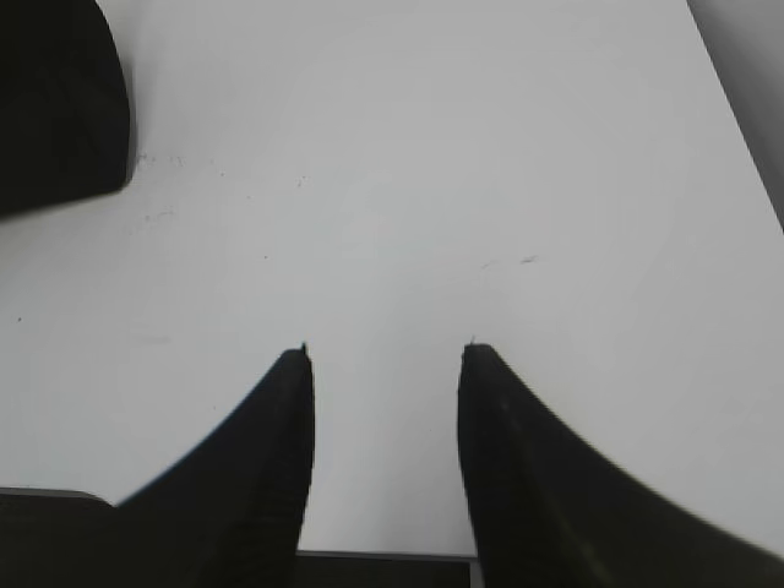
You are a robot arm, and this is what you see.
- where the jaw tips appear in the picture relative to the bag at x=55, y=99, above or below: Below
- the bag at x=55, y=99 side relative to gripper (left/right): Left
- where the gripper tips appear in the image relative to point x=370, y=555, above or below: Above
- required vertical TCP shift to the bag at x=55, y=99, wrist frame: 22 mm up
